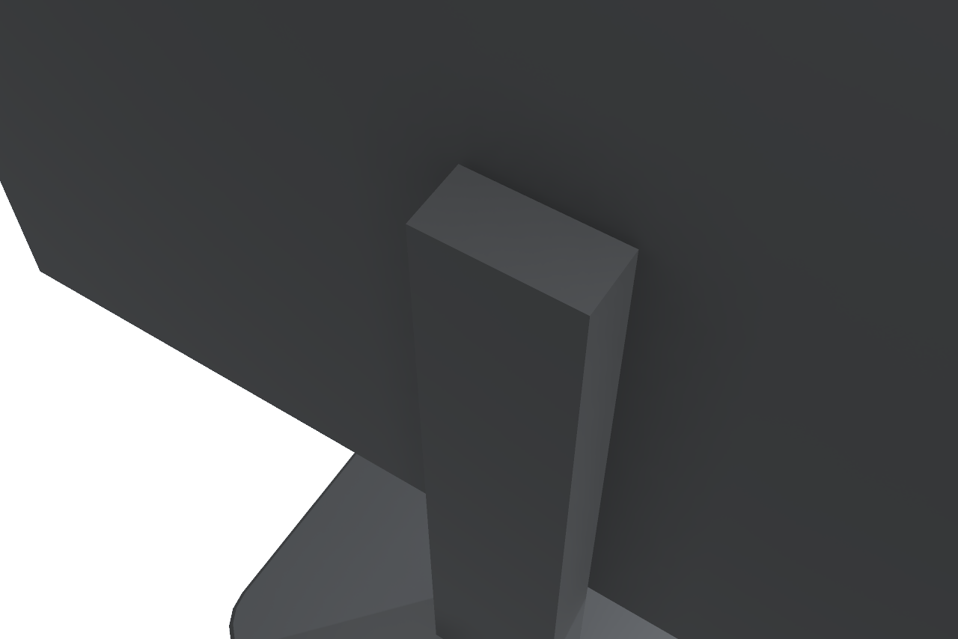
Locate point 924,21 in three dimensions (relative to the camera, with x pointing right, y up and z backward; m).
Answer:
(0.082, 0.055, -0.242)

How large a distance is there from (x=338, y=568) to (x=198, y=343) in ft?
0.384

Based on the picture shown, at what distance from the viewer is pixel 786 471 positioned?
0.371 metres

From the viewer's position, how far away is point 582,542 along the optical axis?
1.474ft

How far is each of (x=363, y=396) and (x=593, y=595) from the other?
5.88 inches

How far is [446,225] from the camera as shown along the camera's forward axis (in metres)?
0.340

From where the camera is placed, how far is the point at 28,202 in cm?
54.5

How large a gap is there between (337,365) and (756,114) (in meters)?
0.243

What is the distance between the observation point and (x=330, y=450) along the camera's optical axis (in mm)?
623

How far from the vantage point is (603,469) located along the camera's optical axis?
16.68 inches

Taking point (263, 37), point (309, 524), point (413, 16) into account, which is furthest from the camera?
point (309, 524)

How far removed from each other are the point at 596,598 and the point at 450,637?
0.217ft

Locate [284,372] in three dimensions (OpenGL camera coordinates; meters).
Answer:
(-0.077, -0.021, -0.521)

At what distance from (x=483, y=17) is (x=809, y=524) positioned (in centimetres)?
17.9

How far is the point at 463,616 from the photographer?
52.3 cm

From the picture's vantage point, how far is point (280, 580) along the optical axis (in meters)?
0.573

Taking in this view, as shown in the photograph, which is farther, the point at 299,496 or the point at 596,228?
the point at 299,496

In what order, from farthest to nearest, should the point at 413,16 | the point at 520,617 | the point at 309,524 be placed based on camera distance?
the point at 309,524 → the point at 520,617 → the point at 413,16

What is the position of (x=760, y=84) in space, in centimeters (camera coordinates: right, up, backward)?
(5.9, 4.9, -27.5)

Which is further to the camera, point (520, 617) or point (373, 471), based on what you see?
point (373, 471)

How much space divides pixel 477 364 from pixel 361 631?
0.229 metres

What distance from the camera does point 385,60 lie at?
341 mm
